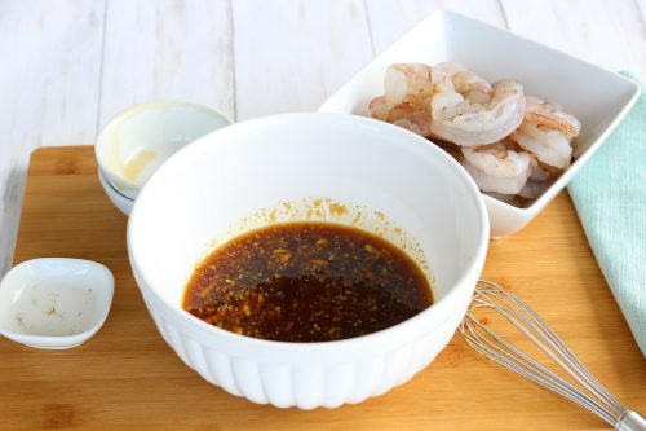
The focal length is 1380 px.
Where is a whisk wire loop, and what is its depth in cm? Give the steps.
Pixel: (545, 346)
Opposite edges: (472, 302), (640, 429)
Size in pixels = sqrt((640 - 472)^2 + (429 - 302)^2) = 211 px
True size ≈ 12.7 cm
Depth = focal length * true size / size in pixels = 1380 * 12.7 / 211 = 83.1 cm
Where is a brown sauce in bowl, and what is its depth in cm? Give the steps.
Pixel: (308, 284)
Opposite edges: (186, 289), (427, 281)
Size in pixels = sqrt((427 - 186)^2 + (289 - 281)^2) = 241 px
True size ≈ 14.3 cm
Depth = focal length * true size / size in pixels = 1380 * 14.3 / 241 = 81.9 cm
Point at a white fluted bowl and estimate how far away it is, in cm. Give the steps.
Pixel: (291, 177)
Opposite edges: (128, 253), (487, 240)
Size in pixels = sqrt((487 - 128)^2 + (253 - 240)^2) = 359 px
True size ≈ 21.2 cm
Depth = focal length * true size / size in pixels = 1380 * 21.2 / 359 = 81.5 cm
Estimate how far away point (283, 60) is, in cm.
125.9
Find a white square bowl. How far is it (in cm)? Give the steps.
Pixel: (500, 64)
Opposite edges: (381, 53), (619, 121)
Size in pixels = sqrt((619 - 381)^2 + (121 - 53)^2) = 248 px
True size ≈ 18.1 cm
Depth = focal length * true size / size in pixels = 1380 * 18.1 / 248 = 100.7 cm
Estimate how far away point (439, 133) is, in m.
0.903
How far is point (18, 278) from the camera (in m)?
0.867
